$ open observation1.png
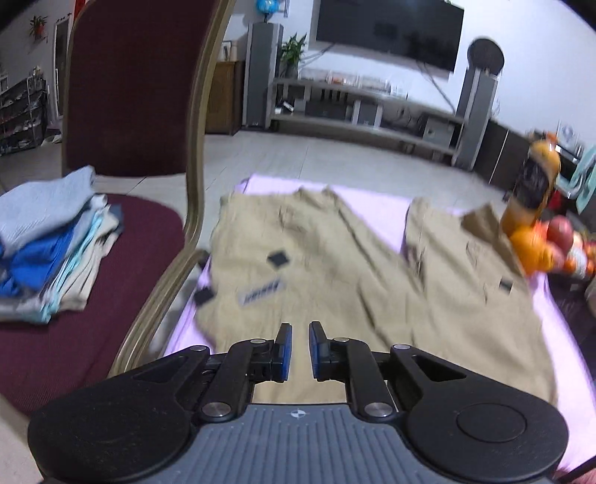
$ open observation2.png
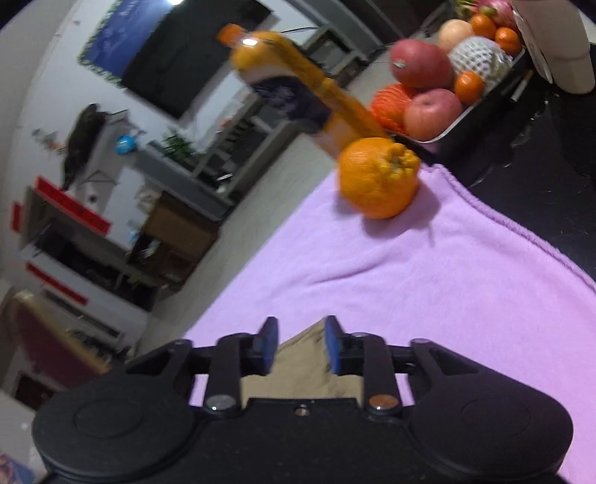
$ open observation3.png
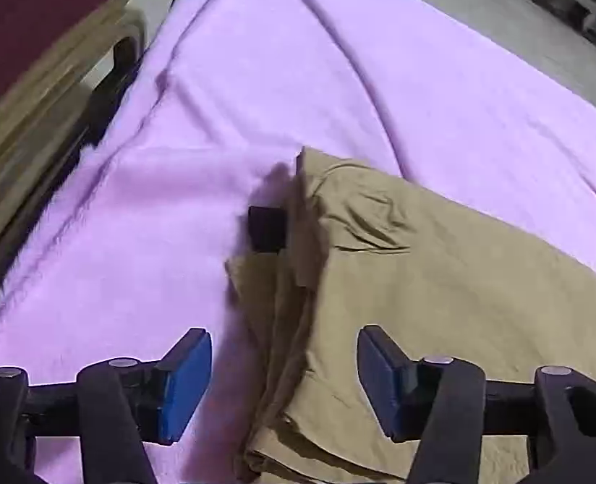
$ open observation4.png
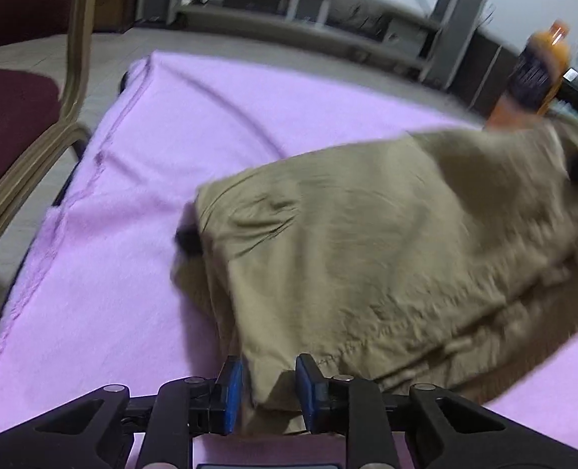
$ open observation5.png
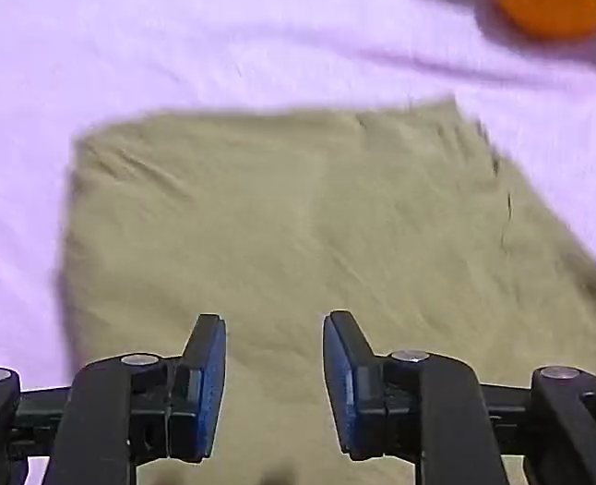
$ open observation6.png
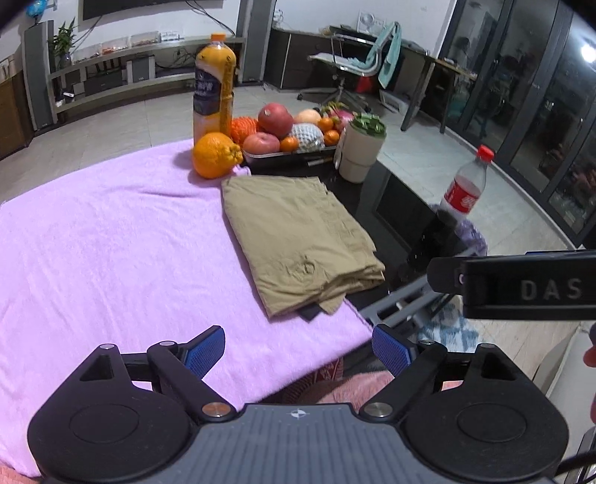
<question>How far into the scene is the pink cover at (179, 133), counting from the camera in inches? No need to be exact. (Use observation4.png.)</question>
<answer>14 inches</answer>
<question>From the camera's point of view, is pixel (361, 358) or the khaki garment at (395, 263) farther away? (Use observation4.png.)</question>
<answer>The khaki garment at (395, 263)</answer>
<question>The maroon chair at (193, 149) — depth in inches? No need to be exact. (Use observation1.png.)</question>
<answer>15 inches</answer>
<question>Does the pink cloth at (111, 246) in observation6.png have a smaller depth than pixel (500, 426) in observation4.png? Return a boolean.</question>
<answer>False</answer>
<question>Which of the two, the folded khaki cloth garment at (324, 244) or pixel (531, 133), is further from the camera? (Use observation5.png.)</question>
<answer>Pixel (531, 133)</answer>
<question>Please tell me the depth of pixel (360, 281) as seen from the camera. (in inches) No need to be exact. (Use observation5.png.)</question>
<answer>9 inches</answer>
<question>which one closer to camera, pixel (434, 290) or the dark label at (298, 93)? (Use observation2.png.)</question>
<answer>Pixel (434, 290)</answer>
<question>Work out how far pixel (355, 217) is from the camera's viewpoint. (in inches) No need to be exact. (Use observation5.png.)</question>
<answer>10 inches</answer>
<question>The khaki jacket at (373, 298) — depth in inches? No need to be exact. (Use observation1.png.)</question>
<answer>13 inches</answer>
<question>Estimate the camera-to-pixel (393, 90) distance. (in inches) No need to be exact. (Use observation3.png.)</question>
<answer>17 inches</answer>
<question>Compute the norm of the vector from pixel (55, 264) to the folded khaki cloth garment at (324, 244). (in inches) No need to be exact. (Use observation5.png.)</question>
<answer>5 inches</answer>
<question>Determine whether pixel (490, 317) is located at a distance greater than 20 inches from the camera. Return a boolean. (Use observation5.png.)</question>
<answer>False</answer>
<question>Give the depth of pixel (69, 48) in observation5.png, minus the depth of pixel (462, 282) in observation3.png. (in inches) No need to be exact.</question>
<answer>5 inches</answer>
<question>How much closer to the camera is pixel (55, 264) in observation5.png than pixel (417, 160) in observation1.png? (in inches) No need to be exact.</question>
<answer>71 inches</answer>
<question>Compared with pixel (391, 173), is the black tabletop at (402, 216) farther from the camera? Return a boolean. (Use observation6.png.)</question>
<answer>False</answer>
